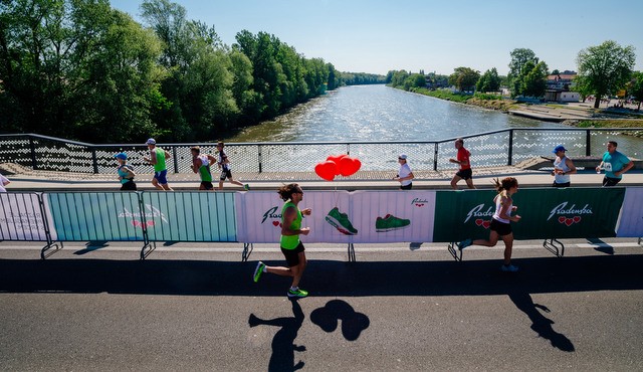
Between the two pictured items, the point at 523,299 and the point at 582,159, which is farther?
the point at 582,159

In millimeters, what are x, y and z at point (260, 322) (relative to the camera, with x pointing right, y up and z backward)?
(-788, -1764, -5117)

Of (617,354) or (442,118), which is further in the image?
(442,118)

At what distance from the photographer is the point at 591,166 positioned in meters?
12.6

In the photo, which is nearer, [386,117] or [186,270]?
[186,270]

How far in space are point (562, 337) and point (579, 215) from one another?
133 inches

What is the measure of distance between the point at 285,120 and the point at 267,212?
4979cm

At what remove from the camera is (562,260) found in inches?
269

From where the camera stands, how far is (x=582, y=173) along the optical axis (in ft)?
40.5

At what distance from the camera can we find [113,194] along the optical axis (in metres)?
7.24

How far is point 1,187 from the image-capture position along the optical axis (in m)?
8.33

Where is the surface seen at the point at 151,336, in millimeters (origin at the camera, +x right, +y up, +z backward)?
(-2077, -1832, -4816)

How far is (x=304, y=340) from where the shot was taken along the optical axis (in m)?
4.74

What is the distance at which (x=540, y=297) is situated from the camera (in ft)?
18.6

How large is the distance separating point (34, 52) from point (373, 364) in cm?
2939

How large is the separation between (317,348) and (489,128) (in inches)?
1959

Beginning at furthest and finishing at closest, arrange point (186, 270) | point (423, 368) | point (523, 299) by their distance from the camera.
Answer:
point (186, 270)
point (523, 299)
point (423, 368)

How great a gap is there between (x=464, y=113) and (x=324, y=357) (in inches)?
2927

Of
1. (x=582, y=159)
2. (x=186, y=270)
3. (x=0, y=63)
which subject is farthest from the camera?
(x=0, y=63)

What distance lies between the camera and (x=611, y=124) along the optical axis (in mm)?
51156

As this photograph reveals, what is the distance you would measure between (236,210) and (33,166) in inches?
423

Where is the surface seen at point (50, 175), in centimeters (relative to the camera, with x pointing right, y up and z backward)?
(-874, 34, -1275)

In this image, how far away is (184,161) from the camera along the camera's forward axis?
1365 cm
